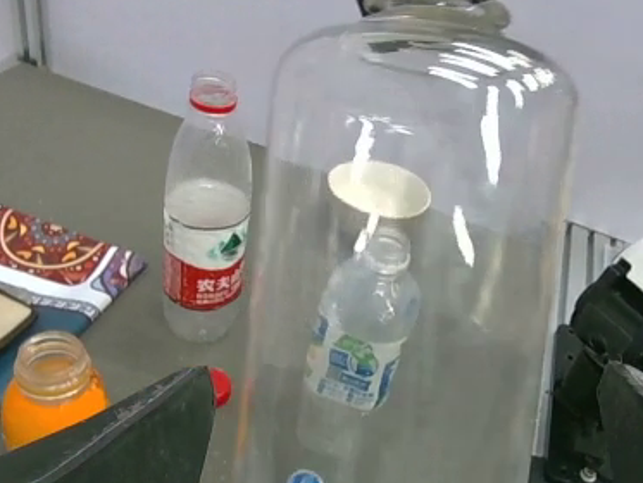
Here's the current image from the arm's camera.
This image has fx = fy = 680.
Input: If the aim is to nudge the red-labelled bottle at pixel (207, 192) so it ends up nearer the short orange bottle at pixel (57, 390), should the gripper contact the red-labelled bottle at pixel (207, 192) on its left or right side from the camera's perspective?
Output: Right
Input: Counting objects from the left edge of the photo, would the red-labelled bottle at pixel (207, 192) be counted before the short orange bottle at pixel (57, 390)?
Output: No
Input: Scanning upward from the bottom edge of the image, which of the red-labelled bottle at pixel (207, 192) or the short orange bottle at pixel (57, 390) do you hit last?
Output: The red-labelled bottle
